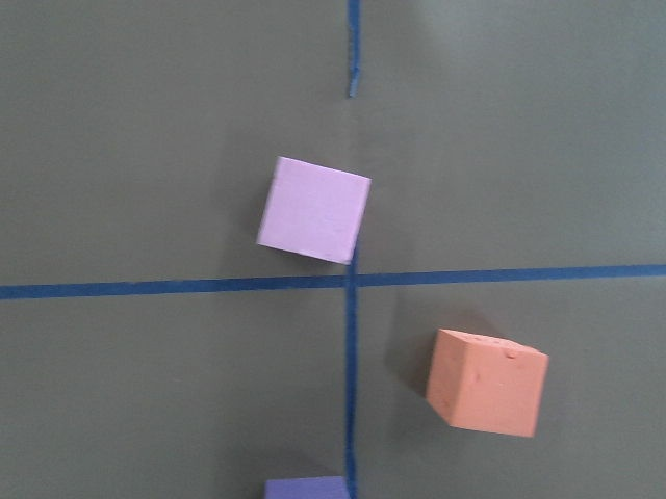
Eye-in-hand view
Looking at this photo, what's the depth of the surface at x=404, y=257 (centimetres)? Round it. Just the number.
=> 39
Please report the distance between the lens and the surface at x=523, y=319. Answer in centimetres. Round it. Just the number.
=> 41
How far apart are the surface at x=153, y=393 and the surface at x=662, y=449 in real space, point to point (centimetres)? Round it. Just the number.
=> 44
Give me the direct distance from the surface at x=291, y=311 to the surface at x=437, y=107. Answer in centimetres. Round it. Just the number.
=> 20
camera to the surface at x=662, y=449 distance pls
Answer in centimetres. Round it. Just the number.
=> 42
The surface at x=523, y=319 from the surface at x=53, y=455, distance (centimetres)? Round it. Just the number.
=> 39
